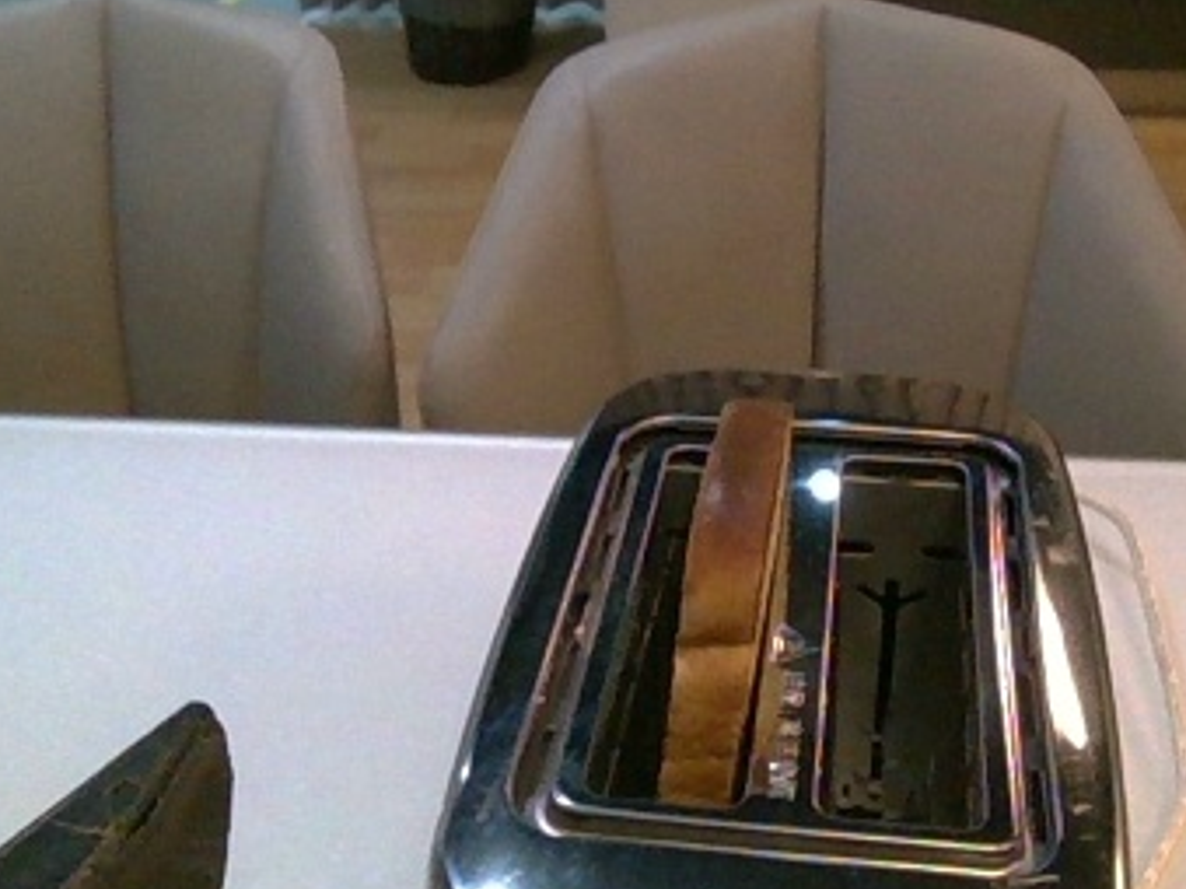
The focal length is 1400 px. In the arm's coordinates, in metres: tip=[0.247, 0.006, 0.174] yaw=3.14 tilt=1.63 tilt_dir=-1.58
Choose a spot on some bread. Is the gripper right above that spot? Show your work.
Bread: pixel (729, 589)
Spot straight below the gripper: below the image
Error right in the image ≈ 0.000 m
Error up in the image ≈ 0.208 m
Image right, in the arm's axes = (cos(yaw), sin(yaw)) = (cos(3.14), sin(3.14)) = (-1.000, 0.002)
Image up, in the arm's axes = (-sin(yaw), cos(yaw)) = (-0.002, -1.000)
Move = error right × image right + error up × image up = 0.000 × (-1.000, 0.002) + 0.208 × (-0.002, -1.000) = (0.000, -0.208) m
New position = tip + move = (0.247, 0.006) + (0.000, -0.208) = (0.247, -0.202) m
Length of the move = √(0.000² + (-0.208)²) = 0.208 m
Lined up (within 0.02 m)? 0.208 ≥ 0.02, so no
